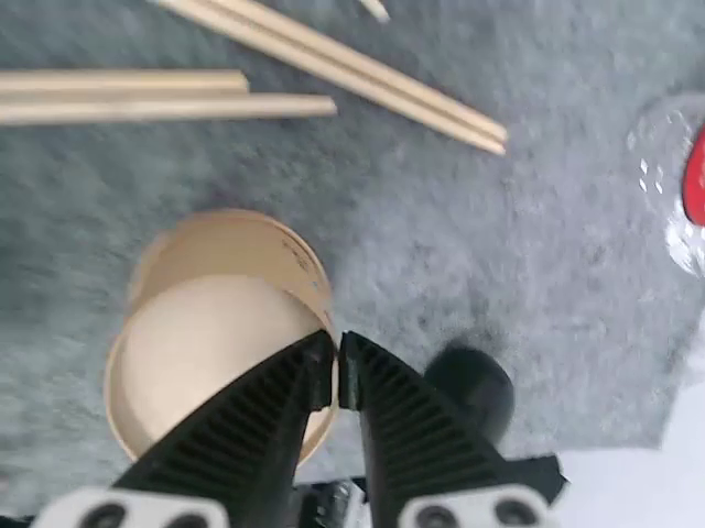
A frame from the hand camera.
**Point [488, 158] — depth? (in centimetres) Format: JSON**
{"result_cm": 22.0}

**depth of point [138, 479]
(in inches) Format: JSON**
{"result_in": 3.2}

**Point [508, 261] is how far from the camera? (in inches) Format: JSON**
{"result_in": 9.7}

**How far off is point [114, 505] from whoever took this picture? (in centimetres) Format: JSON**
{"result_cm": 7.3}

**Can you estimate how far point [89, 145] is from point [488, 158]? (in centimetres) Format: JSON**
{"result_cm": 15.6}

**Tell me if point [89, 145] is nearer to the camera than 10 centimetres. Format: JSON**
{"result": false}

